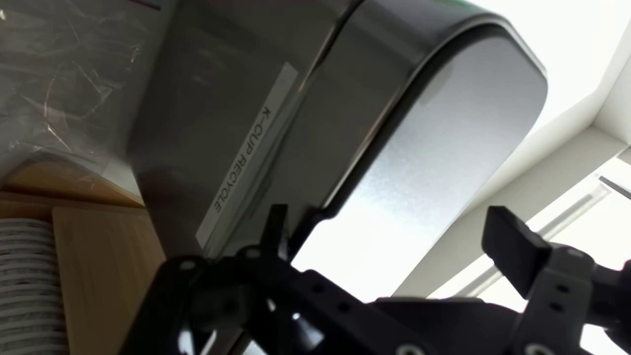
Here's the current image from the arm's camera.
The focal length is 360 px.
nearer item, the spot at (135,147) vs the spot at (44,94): the spot at (44,94)
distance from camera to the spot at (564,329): 8 cm
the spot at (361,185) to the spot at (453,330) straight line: 8 cm
